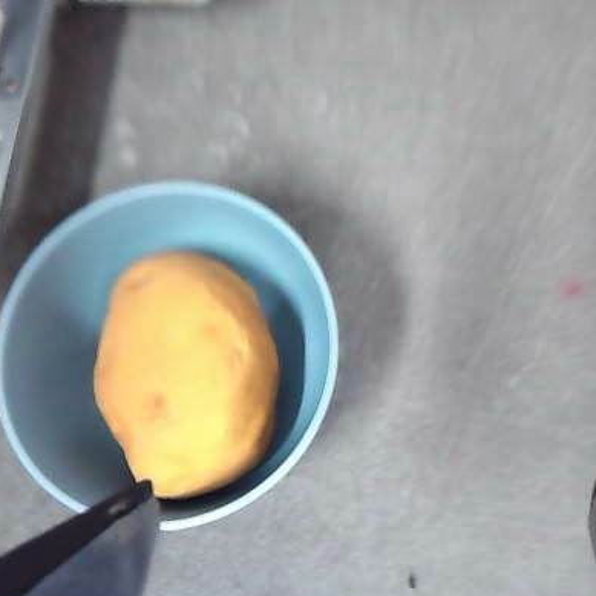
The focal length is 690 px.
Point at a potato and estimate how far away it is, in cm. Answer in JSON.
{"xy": [187, 373], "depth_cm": 23.4}
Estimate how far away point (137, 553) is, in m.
0.12
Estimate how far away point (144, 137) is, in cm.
31.6
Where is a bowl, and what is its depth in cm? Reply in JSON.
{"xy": [45, 357], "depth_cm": 26.1}
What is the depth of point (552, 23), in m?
0.31
